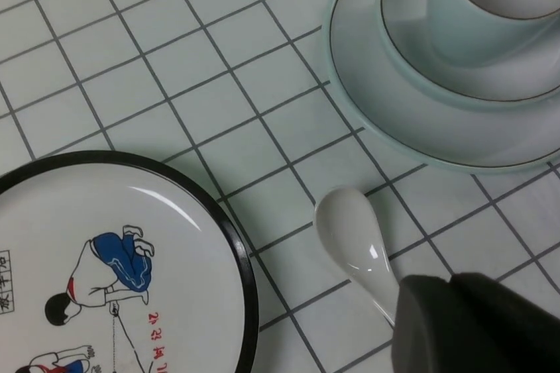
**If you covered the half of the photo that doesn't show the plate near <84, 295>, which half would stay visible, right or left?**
left

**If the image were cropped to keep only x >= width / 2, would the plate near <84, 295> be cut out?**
yes

